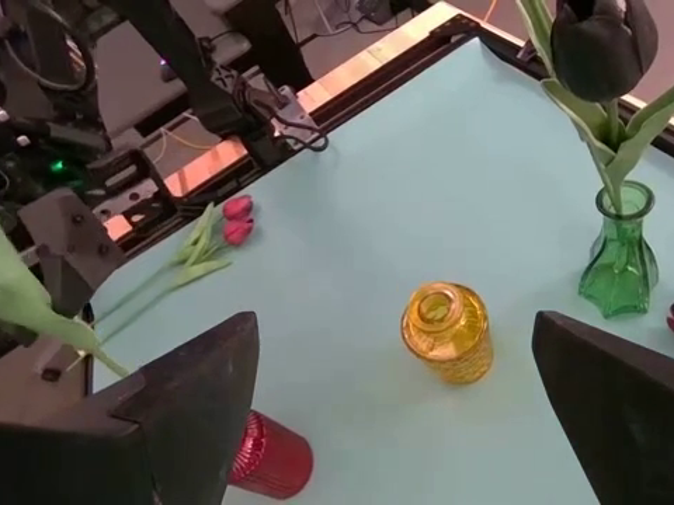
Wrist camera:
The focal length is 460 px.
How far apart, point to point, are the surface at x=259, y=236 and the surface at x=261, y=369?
About 0.201 metres.
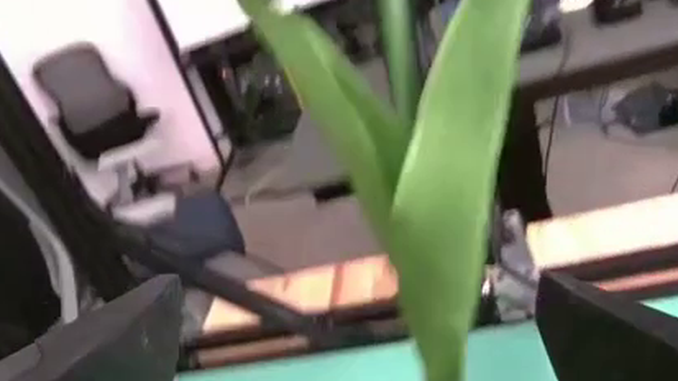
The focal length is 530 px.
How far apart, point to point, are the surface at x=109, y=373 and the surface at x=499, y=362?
About 0.500 metres.
